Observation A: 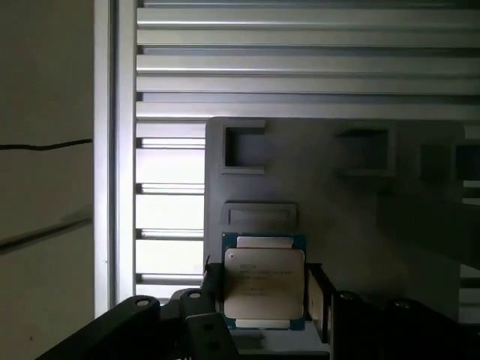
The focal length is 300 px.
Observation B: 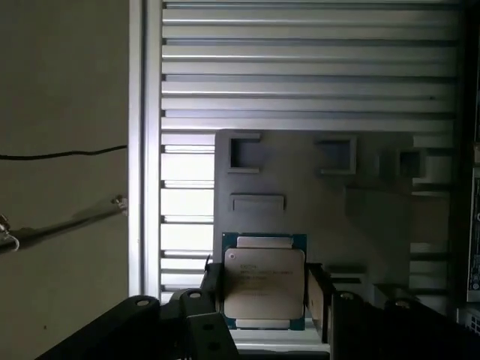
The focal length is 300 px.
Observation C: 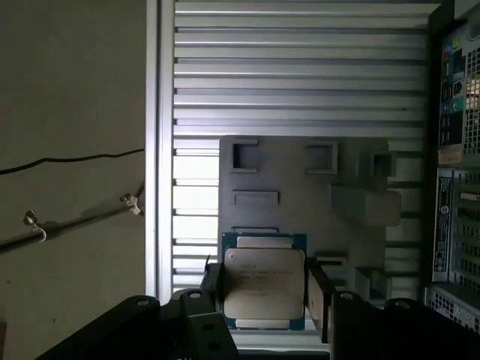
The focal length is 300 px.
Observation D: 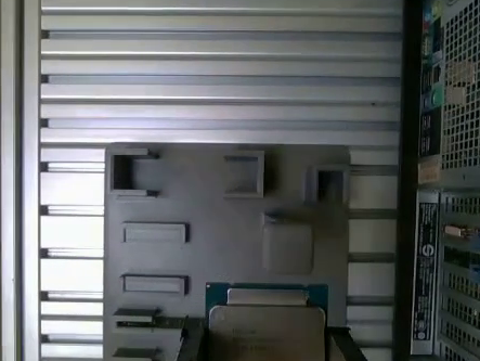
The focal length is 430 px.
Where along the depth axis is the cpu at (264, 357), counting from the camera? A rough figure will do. 15 centimetres.
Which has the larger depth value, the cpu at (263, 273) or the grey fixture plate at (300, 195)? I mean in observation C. The grey fixture plate.
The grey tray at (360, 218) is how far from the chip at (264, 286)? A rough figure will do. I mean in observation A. 13 centimetres.
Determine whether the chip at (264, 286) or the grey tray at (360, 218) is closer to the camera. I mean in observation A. The chip.
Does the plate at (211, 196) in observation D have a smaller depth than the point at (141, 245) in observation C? Yes.
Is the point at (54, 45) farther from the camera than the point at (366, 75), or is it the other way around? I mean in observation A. The point at (54, 45).
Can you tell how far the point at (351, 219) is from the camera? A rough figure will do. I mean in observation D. 39 centimetres.
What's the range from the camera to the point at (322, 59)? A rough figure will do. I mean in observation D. 39 centimetres.
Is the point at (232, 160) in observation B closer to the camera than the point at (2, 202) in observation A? Yes.
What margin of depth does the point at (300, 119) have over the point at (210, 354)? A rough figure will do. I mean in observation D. 24 centimetres.
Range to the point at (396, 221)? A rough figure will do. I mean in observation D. 39 centimetres.
